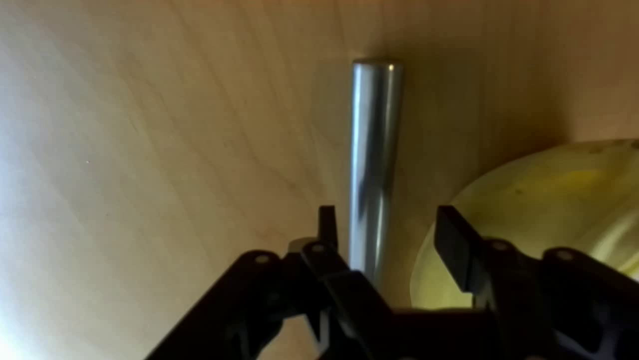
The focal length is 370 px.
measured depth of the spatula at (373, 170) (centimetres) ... 16.4
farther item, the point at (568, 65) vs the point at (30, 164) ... point at (30, 164)
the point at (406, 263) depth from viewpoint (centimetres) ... 22.1
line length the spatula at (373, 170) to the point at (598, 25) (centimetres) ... 10.5
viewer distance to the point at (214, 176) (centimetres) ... 20.0
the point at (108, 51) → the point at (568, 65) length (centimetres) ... 20.2
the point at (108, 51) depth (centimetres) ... 16.8
